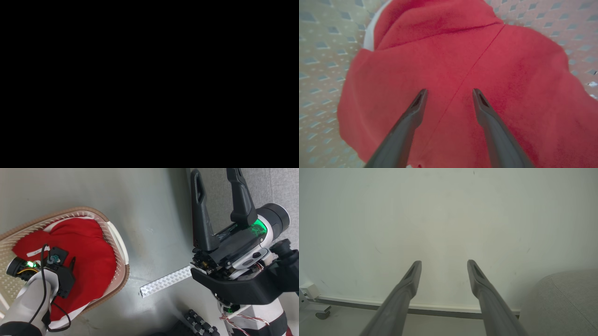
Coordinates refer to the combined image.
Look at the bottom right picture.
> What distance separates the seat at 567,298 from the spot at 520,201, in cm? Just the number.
25.6
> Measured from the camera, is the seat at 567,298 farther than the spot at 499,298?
Yes.
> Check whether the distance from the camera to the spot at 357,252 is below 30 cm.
No.
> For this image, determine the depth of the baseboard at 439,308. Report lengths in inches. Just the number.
20.2
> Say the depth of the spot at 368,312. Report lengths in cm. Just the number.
60.2
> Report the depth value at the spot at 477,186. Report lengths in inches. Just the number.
12.2
